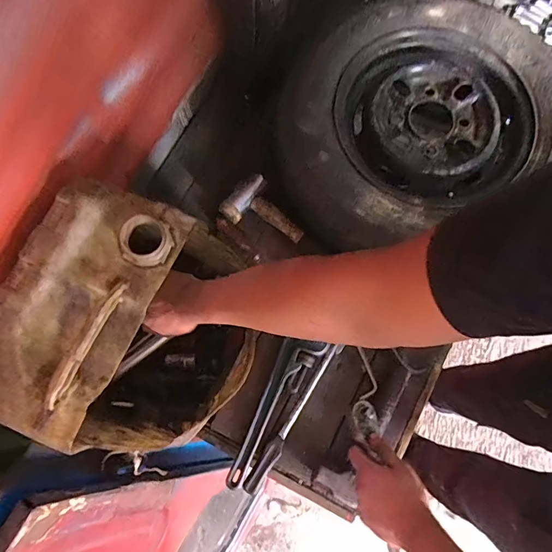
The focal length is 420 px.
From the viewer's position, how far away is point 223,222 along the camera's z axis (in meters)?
0.765

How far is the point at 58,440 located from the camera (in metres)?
0.412

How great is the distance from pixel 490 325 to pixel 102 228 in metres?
0.401

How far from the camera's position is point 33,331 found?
1.473ft

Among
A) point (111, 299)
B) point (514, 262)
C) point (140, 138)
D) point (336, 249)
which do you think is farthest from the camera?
point (336, 249)

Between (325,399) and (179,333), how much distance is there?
0.924 feet

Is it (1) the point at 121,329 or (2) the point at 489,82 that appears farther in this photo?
(2) the point at 489,82

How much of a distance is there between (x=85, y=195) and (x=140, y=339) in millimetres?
239

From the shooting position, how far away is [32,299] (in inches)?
17.53

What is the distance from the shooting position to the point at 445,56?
2.375ft

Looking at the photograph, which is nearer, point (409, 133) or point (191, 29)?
point (191, 29)

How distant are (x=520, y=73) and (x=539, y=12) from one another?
0.959 feet

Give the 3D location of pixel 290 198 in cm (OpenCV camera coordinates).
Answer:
(2.5, -13.2, 71.7)

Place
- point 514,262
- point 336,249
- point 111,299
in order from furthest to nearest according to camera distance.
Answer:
1. point 336,249
2. point 111,299
3. point 514,262

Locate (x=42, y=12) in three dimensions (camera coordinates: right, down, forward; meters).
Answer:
(-0.214, -0.241, 0.384)

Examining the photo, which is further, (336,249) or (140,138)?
(336,249)

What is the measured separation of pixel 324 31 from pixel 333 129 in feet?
0.586

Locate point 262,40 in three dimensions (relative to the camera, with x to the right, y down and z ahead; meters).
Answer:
(-0.023, -0.387, 0.691)

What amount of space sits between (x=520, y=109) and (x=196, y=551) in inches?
59.15

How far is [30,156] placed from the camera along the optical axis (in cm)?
44.7

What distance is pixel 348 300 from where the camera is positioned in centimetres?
33.2

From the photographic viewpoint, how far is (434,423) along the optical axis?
52.55 inches

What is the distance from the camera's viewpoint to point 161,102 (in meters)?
0.664
